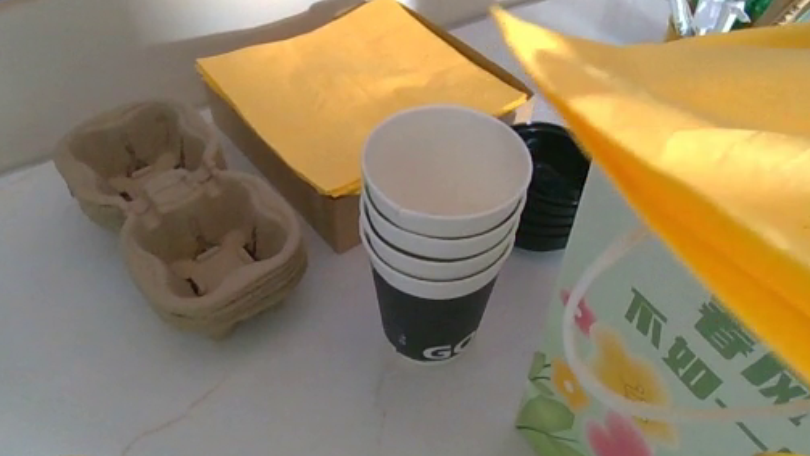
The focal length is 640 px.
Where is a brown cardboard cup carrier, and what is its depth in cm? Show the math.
Pixel: (213, 247)
Opposite edges: (124, 253), (236, 172)
Size in pixels = sqrt((236 - 124)^2 + (253 - 172)^2) = 138 px
True size ≈ 9.1 cm
Distance from the camera = focal length * true size / size in pixels = 640 * 9.1 / 138 = 42.2 cm
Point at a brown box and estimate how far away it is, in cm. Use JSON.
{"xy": [332, 215], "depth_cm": 45.5}
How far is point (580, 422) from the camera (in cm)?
31.8
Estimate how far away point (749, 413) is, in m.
0.200
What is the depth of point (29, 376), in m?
0.414
